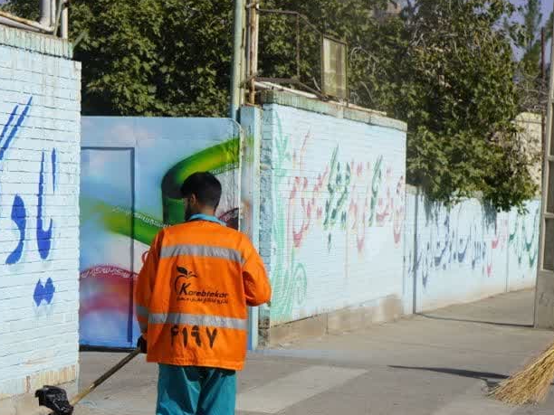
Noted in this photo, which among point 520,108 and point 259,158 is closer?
point 259,158

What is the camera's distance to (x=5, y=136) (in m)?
8.16

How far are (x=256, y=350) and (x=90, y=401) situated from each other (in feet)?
10.9

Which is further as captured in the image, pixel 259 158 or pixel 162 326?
pixel 259 158

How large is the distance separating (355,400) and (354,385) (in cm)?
73

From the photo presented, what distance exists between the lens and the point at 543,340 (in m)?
14.9

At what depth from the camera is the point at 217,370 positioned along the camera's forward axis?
5.80m

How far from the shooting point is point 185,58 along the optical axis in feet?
67.7

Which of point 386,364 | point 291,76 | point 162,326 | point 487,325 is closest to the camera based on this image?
point 162,326

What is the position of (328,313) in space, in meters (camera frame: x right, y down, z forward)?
(0.63, 1.31, 14.28)

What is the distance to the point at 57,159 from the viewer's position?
8.77m

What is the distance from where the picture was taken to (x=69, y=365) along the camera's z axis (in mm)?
8927

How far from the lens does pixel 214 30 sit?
20.3m

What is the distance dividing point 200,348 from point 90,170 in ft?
23.5

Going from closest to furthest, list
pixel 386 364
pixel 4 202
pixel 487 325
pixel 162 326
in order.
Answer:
pixel 162 326, pixel 4 202, pixel 386 364, pixel 487 325

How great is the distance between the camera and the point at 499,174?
21080 mm

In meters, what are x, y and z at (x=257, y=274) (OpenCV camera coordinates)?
(-0.10, 0.34, 5.90)

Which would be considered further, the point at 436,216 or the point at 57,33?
the point at 436,216

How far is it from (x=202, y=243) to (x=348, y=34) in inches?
561

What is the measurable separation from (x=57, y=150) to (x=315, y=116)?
18.0 feet

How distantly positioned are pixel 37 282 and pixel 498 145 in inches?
532

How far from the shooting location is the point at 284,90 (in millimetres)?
13009

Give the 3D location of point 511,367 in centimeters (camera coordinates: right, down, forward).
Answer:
(249, 170, 1222)
